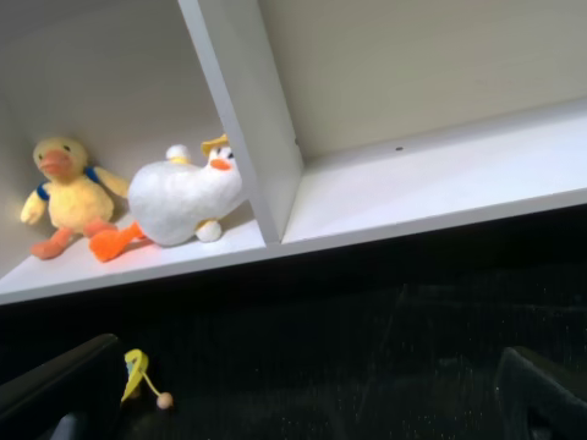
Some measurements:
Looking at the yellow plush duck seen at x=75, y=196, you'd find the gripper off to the right in this shot.
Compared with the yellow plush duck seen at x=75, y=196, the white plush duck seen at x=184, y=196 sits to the right in the photo.
